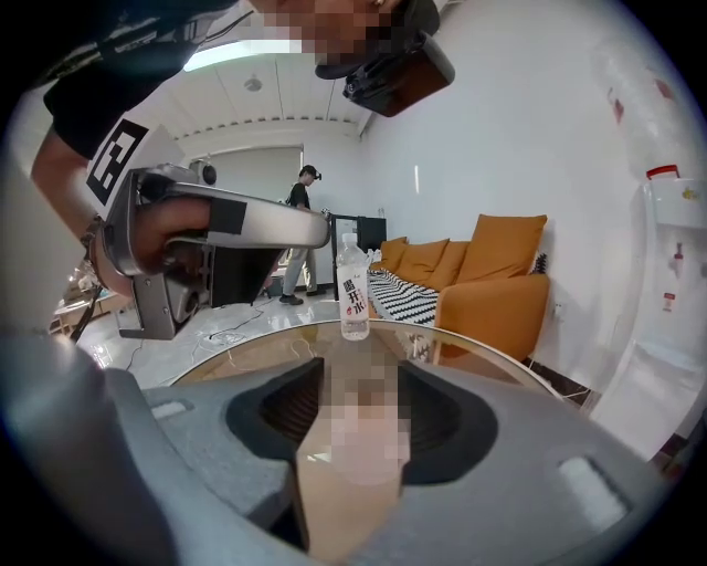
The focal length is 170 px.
**How wide do my fingers need to spread to hold the bottle?
A: 6 centimetres
B: 12 centimetres**
A

**Tell me the actual length of the bottle.
A: 53 centimetres
B: 24 centimetres**
B

**Camera-to-bottle range?
A: 34 centimetres
B: 62 centimetres**
A

